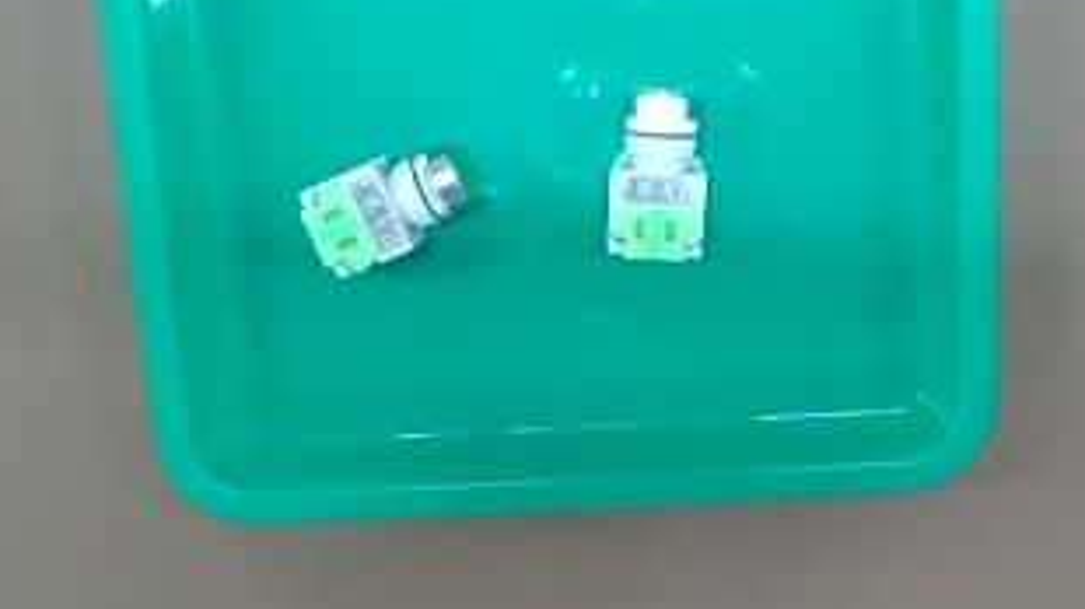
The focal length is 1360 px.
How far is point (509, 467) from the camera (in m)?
0.55
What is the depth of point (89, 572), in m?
0.57
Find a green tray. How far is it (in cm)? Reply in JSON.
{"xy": [330, 1], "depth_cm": 53.1}
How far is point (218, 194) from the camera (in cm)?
54.1
